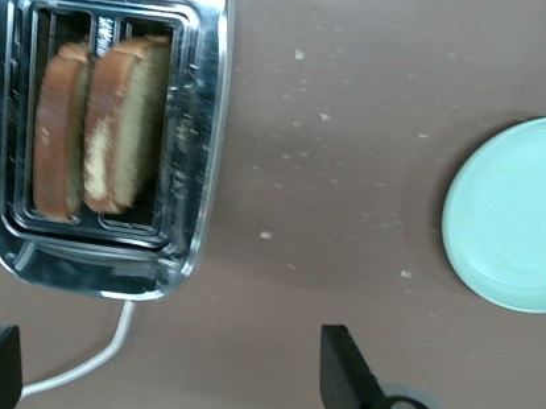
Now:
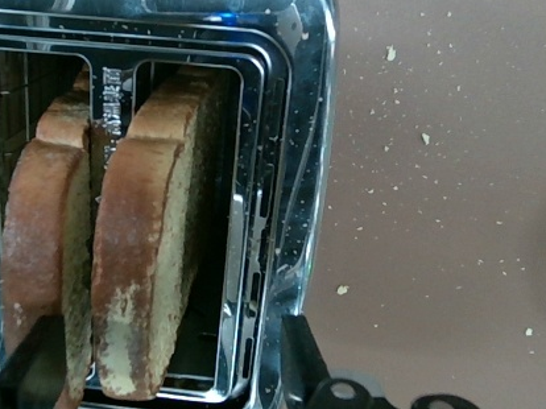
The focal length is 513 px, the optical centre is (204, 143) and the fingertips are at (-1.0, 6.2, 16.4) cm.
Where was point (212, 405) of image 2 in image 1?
[150, 247]
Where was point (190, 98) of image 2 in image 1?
[146, 42]
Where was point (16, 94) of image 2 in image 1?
[46, 43]
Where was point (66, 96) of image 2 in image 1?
[76, 41]
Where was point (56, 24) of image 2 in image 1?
out of view
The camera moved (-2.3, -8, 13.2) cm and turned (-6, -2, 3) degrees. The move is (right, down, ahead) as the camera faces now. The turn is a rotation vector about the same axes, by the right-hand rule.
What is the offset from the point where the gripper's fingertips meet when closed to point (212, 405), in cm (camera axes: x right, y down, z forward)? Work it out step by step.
In image 1: (150, 247)
Lens distortion: small
Without the rotation = (150, 247) rotated by (6, 2, -3) degrees = (173, 194)
Shift in y = 194 - 405 = -211 px
Pixels from centre = 194 - 143 = 51 px
Depth = (focal length * move down - pixels from centre * move ahead) / shift = (513 * (-8) - 51 * 13.2) / (-211) = (-4104 - 673.2) / (-211) = -4777.2 / (-211) = 22.6 cm
Right of the camera ~ 0.4 cm
Down from the camera ~ 11.7 cm
From the fingertips = (right, down, depth) - fingertips = (0.4, 11.7, 22.6) - (-1.0, 6.2, 16.4) = (1.4, 5.5, 6.2) cm
Would closing now pinch that exact spot? no
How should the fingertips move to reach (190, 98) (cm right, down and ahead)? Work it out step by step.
In image 1: (146, 42)
Lens distortion: small
Without the rotation = (146, 42) rotated by (6, 2, -3) degrees = (156, -12)
Shift in y = -12 - 98 = -110 px
Pixels from centre = -12 - 143 = -155 px
Depth = (focal length * move down - pixels from centre * move ahead) / shift = (513 * (-8) - (-155) * 13.2) / (-110) = (-4104 - (-2046)) / (-110) = -2058 / (-110) = 18.7 cm
Right of the camera = (x - centre x) * depth / focal length = (190 - 204) * 18.7 / 513 = -0.5 cm
Down from the camera = (y - centre y) * depth / focal length = (98 - 143) * 18.7 / 513 = -1.6 cm
From the fingertips = (right, down, depth) - fingertips = (-0.5, -1.6, 18.7) - (-1.0, 6.2, 16.4) = (0.5, -7.8, 2.3) cm
Would closing now pinch that exact spot? no
